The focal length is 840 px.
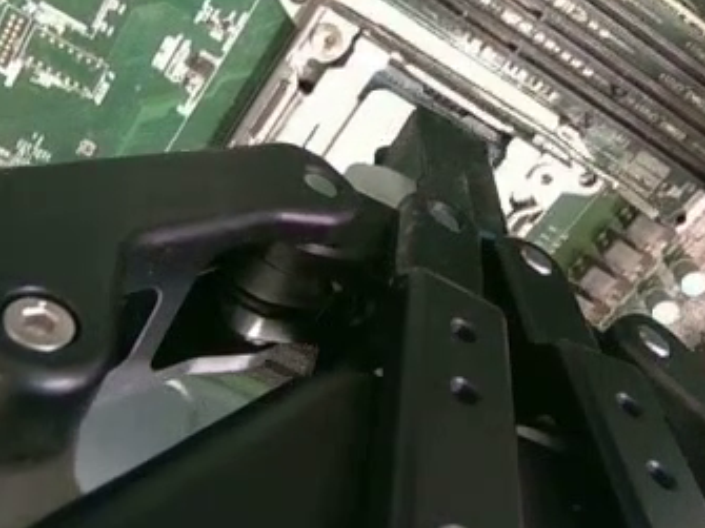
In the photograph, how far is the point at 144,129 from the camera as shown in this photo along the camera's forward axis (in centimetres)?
22.6

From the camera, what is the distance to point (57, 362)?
69mm

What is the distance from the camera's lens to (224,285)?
4.28 inches

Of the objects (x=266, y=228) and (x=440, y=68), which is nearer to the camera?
(x=266, y=228)

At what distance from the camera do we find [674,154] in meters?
0.225

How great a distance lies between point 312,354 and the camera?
0.384 feet

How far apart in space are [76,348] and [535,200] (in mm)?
178

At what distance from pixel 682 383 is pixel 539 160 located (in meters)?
0.123

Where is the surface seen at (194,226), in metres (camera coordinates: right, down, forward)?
(-0.017, -0.004, 0.093)

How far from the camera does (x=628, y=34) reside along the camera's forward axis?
0.206 metres

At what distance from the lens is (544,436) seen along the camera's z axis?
0.094 metres

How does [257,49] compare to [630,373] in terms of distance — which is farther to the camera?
[257,49]

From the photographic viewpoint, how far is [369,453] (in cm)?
7.9

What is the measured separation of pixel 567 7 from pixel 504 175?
0.047 m

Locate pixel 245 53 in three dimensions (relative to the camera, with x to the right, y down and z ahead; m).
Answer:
(-0.028, -0.055, 0.214)

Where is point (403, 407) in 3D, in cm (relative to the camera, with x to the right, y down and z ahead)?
(0.5, 1.3, 7.8)

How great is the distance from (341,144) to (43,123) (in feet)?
0.266

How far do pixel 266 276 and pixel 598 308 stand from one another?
17.1cm

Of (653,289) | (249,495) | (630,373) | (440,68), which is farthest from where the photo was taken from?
(653,289)

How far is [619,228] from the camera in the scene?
0.240m

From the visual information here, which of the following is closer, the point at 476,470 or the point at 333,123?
the point at 476,470

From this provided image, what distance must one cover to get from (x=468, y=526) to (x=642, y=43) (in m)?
0.172

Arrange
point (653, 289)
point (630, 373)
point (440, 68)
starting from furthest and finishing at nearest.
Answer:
point (653, 289), point (440, 68), point (630, 373)
